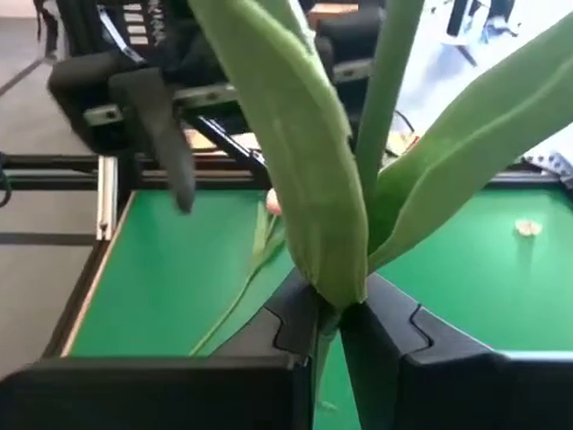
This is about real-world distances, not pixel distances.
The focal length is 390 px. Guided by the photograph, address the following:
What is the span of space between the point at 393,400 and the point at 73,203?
203.3cm

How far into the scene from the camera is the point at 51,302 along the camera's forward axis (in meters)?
1.43

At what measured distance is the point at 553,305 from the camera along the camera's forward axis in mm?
474

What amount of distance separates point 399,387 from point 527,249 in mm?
586

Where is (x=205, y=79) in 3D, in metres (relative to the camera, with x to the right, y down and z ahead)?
(-0.044, -0.075, 0.213)

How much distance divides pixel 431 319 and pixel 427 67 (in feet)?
11.17

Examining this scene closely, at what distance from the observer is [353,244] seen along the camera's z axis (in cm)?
8.3

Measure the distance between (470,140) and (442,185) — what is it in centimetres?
1.2

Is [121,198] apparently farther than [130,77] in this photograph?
Yes

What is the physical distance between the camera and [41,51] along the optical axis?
122.50 inches

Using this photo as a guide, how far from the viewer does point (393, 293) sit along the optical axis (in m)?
0.08

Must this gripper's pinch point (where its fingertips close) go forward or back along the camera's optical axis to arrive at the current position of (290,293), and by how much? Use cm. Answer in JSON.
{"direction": "back", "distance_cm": 2.9}

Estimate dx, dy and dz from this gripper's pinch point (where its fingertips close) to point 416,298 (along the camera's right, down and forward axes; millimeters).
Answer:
(149, 87, 373)

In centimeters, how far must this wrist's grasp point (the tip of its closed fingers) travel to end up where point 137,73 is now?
15.3

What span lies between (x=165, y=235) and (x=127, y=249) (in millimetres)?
53

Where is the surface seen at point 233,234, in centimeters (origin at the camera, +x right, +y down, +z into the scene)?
(-7.5, 2.8, 55.8)

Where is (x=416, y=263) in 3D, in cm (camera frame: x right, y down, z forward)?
(17.8, 6.6, 52.3)

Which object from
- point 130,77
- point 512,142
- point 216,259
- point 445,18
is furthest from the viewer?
point 445,18

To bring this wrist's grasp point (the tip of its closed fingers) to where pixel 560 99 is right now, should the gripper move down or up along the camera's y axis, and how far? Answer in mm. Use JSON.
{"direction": "up", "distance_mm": 43}

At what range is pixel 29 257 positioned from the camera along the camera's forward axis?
1.58 metres

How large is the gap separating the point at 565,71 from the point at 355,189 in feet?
0.18

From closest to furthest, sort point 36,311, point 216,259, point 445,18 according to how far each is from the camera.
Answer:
1. point 216,259
2. point 36,311
3. point 445,18

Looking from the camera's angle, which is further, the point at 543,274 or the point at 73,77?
the point at 543,274

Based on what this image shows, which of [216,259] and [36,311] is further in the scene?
[36,311]

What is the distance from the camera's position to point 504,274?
510mm

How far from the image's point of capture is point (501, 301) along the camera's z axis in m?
0.48

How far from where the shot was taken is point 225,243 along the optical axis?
1.791 feet
